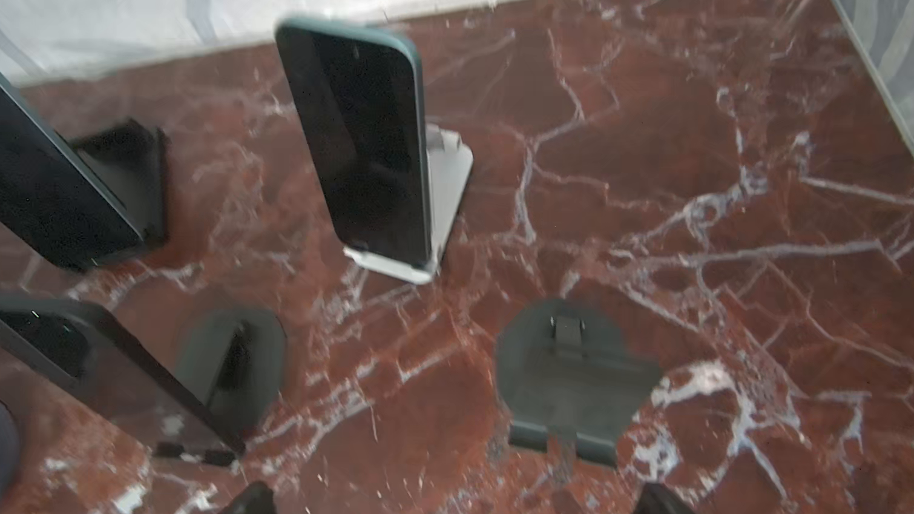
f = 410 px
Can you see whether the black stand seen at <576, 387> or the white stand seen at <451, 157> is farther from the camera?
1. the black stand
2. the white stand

2. the white stand

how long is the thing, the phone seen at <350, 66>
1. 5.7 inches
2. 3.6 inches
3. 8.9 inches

1. 5.7 inches

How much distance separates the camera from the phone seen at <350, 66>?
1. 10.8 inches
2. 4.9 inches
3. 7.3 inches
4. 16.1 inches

3. 7.3 inches

